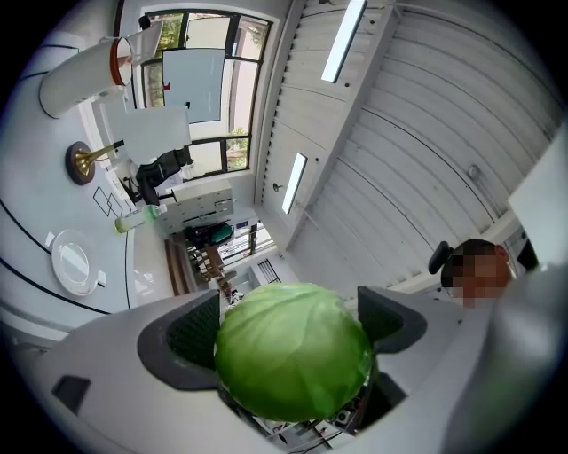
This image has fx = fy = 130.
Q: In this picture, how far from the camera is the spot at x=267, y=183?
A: 3.643 metres
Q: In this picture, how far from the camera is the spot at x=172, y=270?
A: 2.088 metres
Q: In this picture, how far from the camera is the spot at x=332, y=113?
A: 1.437 metres
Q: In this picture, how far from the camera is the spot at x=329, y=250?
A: 2.460 metres
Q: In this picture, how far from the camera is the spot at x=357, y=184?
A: 1.593 metres
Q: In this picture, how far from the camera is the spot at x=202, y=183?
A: 2.766 metres
